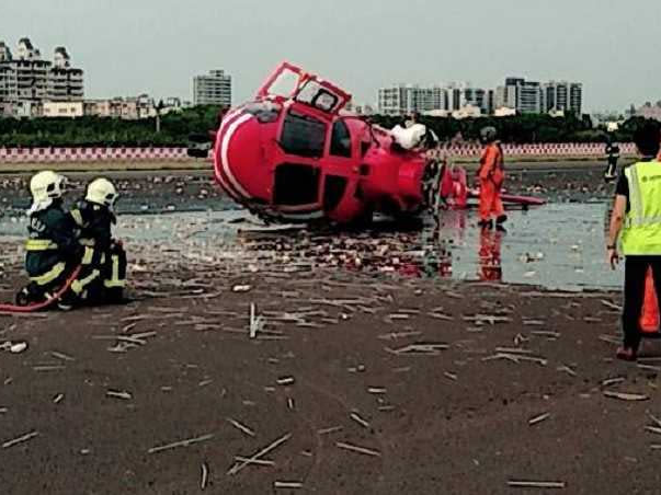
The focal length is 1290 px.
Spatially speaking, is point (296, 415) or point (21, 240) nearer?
point (296, 415)

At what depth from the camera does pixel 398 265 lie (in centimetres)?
1449

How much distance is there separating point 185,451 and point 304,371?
6.43 feet

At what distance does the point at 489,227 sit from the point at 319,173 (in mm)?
3121

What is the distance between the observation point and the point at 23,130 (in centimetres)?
5294

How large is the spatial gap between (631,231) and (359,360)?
6.77ft

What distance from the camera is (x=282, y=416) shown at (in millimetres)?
6936

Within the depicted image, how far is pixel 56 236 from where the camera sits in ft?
34.9

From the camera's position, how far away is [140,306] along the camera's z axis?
1092 centimetres

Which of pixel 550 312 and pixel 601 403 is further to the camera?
pixel 550 312

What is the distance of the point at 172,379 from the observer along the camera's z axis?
7.87 m

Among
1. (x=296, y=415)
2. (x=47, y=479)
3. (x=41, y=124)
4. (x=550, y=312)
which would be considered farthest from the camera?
(x=41, y=124)

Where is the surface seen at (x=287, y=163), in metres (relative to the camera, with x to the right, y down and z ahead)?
(-0.59, -1.16, 17.79)

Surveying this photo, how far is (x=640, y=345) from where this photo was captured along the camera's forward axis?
29.8 feet

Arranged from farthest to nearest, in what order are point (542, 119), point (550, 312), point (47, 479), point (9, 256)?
1. point (542, 119)
2. point (9, 256)
3. point (550, 312)
4. point (47, 479)

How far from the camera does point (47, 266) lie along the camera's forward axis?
1065 centimetres

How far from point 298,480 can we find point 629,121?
209ft

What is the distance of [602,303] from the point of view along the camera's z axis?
1110cm

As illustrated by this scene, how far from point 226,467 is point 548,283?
727 cm

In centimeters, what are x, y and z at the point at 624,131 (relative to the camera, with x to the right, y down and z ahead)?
(1503, -592, 6586)

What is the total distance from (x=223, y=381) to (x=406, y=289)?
14.7 ft

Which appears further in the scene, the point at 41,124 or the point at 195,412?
the point at 41,124

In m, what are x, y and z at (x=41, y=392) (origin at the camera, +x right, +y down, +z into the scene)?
(-1.67, 0.84, 7.48)
